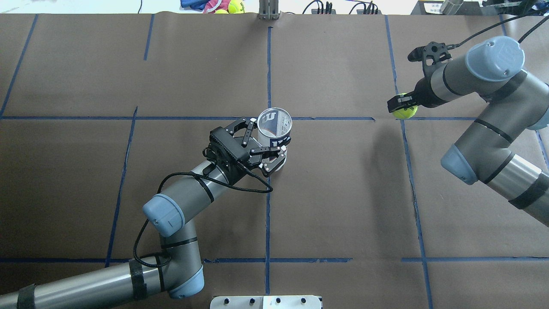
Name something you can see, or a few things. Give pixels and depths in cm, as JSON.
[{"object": "blue cloth", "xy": [200, 4], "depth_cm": 117.4}, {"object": "pink cloth", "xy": [209, 5], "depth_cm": 116.8}, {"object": "spare tennis ball on desk", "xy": [235, 6], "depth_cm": 111.1}, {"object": "small metal cup", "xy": [447, 5], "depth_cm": 107.7}, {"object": "black power strip", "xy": [315, 7], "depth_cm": 115.1}, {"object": "aluminium frame post", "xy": [268, 9], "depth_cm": 99.2}]
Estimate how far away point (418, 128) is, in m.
0.889
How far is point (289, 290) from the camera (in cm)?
73.2
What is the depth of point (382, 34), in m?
1.019
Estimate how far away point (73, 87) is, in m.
0.931
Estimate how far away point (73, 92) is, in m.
0.927
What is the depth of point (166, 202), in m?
0.528
